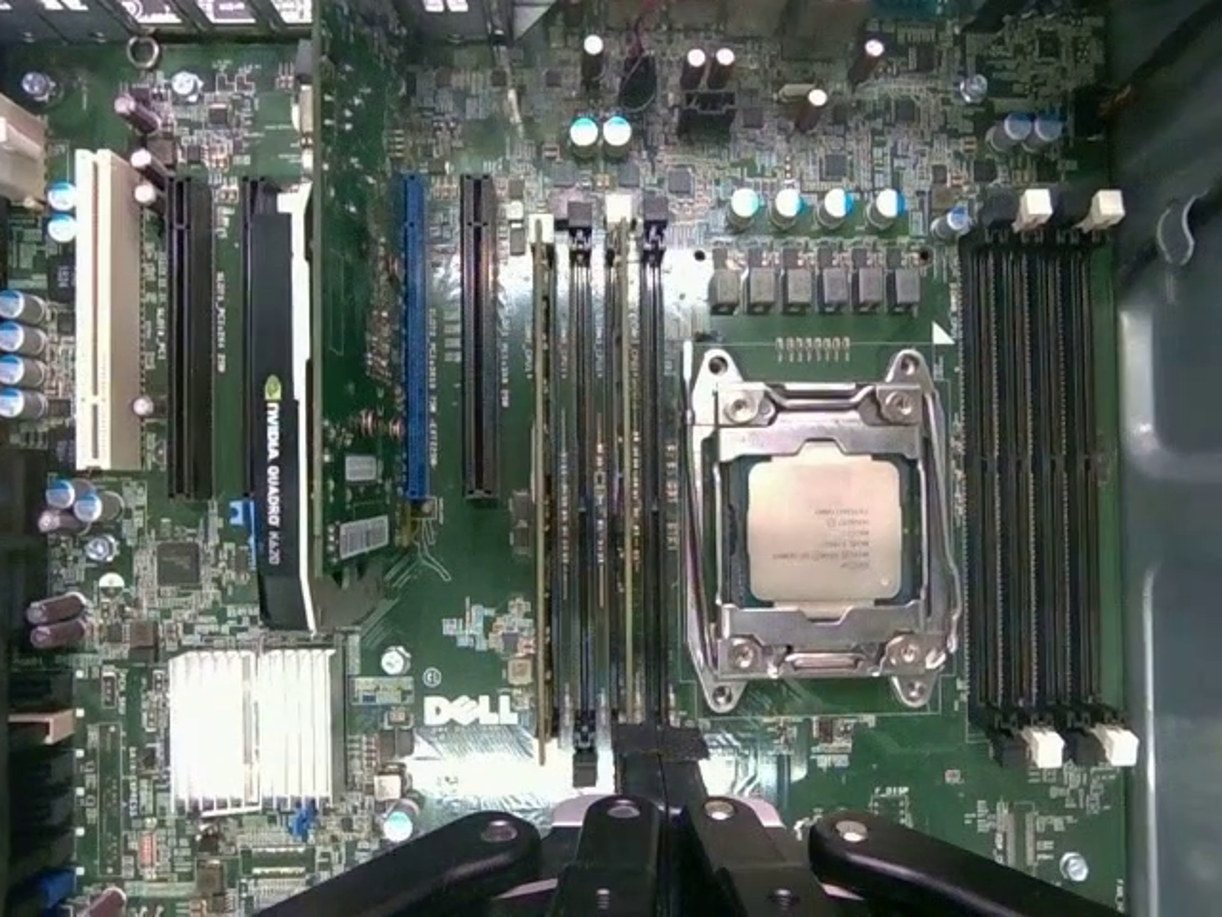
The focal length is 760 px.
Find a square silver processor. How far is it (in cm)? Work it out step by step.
Position in the image: (808, 593)
Opposite edges: (685, 527), (949, 521)
Span in the image = sqrt((949 - 685)^2 + (527 - 521)^2) = 264 px
Real span ≈ 7.5 cm
Depth = focal length * real span / span in the image = 760 * 7.5 / 264 = 21.6 cm
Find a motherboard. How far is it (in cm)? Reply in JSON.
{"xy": [520, 383], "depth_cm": 21.7}
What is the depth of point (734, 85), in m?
0.22
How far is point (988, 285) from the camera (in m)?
0.22
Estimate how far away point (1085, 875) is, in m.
0.22
